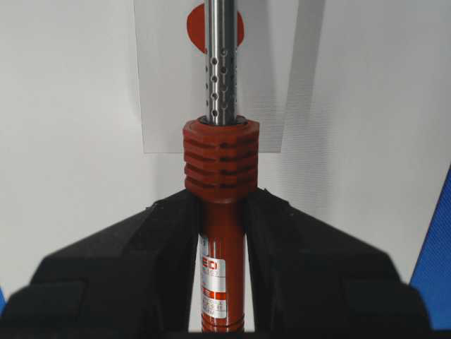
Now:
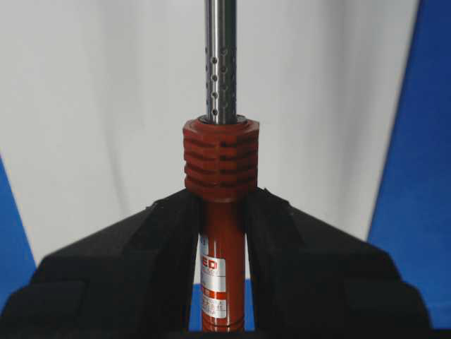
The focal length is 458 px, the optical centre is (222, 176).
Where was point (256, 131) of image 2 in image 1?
on the gripper
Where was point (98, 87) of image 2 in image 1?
hidden
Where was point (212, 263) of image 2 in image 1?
moved
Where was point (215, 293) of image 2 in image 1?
moved
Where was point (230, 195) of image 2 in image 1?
moved
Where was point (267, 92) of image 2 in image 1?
hidden
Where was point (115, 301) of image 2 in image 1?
on the gripper
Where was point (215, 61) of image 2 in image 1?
moved
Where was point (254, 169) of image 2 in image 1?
on the gripper
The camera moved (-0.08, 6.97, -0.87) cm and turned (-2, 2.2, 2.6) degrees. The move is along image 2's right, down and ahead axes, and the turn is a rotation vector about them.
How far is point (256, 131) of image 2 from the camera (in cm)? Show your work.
In image 1: it moves with the camera, so can't triangulate
Depth ~ 14.3 cm
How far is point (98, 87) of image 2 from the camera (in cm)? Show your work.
In image 1: hidden, so can't triangulate
Depth ~ 23.8 cm
